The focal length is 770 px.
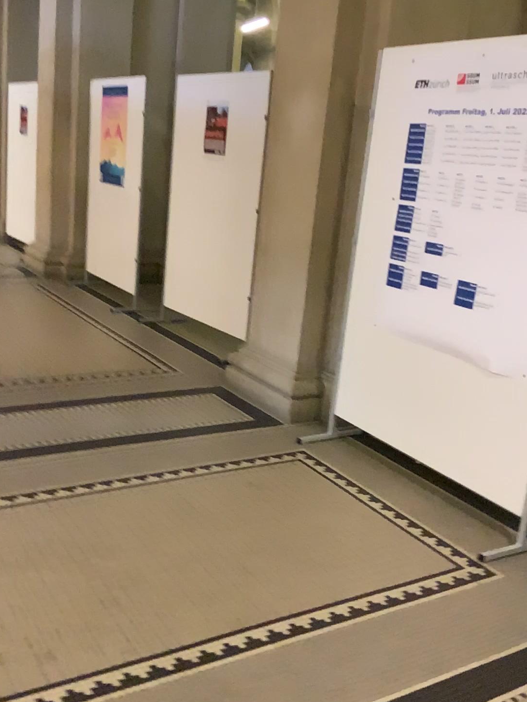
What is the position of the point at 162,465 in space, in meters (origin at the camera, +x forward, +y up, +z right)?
(3.44, -0.51, -0.45)

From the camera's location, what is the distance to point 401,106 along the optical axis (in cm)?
342

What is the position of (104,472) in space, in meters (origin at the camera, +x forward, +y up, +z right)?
(3.30, -0.52, -0.69)

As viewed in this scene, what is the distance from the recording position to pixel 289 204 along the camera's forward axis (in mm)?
4171

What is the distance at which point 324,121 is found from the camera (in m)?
3.99

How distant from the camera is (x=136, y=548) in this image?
2.73 meters

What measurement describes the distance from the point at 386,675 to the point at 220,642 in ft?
1.60

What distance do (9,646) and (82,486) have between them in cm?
105

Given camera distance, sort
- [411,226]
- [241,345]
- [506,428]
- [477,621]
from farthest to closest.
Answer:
[241,345]
[411,226]
[506,428]
[477,621]

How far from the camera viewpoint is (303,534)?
299 centimetres

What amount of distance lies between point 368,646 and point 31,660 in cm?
98

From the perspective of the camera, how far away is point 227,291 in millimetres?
4907

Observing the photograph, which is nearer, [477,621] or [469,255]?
[477,621]

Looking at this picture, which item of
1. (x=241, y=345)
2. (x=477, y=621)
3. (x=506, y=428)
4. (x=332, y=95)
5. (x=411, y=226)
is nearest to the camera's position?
(x=477, y=621)

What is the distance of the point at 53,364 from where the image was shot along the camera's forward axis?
465cm

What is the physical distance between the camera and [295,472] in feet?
11.6

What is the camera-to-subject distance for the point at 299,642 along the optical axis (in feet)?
7.64

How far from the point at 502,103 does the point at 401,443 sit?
5.03 ft

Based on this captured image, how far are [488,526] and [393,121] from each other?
181cm

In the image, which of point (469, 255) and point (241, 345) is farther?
point (241, 345)

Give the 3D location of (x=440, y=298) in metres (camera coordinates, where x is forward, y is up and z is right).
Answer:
(3.29, 0.22, 0.75)

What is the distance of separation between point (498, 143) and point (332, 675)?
2.03 meters

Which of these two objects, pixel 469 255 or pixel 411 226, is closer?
pixel 469 255
